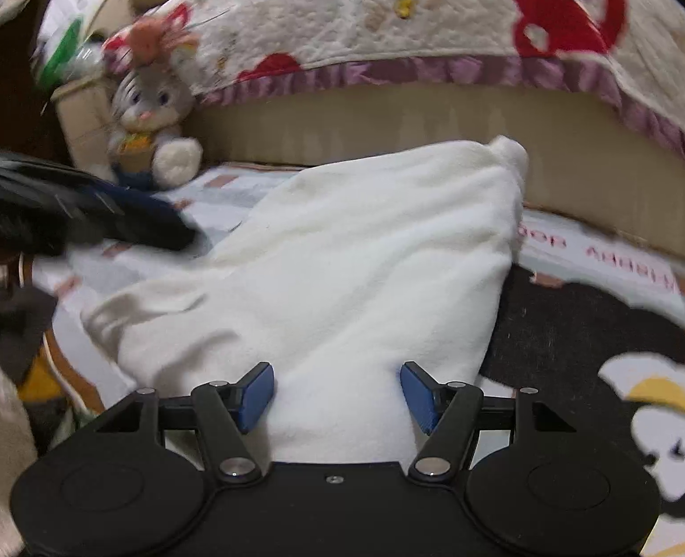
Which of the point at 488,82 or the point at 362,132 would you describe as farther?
the point at 362,132

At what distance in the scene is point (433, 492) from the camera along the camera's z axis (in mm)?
49

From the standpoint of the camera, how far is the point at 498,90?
377 millimetres

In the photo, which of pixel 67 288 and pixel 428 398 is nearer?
pixel 428 398

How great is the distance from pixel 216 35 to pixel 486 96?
59.1 cm

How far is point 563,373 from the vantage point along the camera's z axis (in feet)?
0.72

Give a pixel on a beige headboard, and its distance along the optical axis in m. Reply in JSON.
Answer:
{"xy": [382, 120], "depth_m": 0.510}

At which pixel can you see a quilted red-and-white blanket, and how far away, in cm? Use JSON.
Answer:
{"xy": [382, 28], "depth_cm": 39.7}

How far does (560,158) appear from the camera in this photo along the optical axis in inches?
14.85

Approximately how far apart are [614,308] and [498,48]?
355 millimetres

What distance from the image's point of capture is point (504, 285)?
0.31 m

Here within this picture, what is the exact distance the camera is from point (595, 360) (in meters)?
0.22

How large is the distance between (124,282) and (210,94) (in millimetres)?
521

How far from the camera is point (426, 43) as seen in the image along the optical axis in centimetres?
38.3

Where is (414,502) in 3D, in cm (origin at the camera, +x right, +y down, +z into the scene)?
(1.3, 3.8, 4.7)

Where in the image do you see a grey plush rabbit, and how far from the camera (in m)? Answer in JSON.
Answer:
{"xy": [147, 120], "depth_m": 0.578}

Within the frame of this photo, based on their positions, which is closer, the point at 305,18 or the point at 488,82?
the point at 488,82

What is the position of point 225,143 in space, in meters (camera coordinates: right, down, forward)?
(-0.289, -0.338, 0.740)

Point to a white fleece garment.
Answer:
(360,272)

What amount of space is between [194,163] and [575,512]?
2.580ft

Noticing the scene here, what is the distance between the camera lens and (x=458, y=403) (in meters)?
0.08
